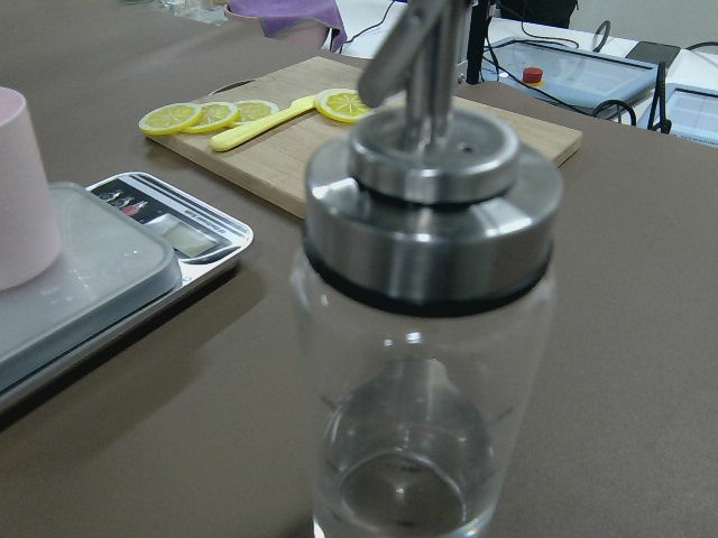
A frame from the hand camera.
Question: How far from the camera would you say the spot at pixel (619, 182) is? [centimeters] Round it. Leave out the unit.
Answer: 42

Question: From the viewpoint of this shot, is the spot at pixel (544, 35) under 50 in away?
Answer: yep

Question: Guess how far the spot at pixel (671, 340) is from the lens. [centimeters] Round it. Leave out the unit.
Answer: 29

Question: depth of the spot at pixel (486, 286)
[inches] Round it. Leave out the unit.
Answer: 4

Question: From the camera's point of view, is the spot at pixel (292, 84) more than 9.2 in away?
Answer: yep

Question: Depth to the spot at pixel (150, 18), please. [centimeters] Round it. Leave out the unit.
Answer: 83

